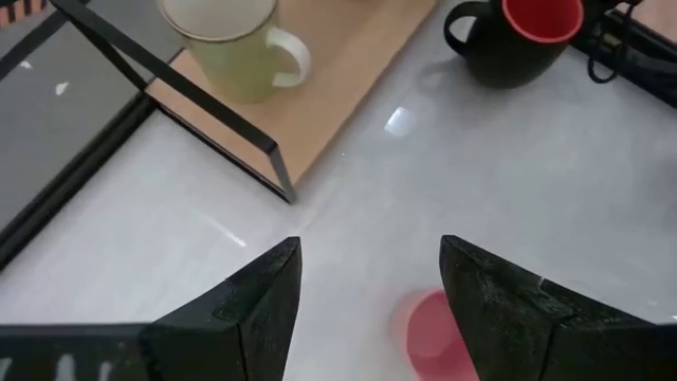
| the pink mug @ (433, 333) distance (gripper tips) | 29.9 centimetres |
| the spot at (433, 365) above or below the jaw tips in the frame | below |
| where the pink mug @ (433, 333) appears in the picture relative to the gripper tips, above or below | below |
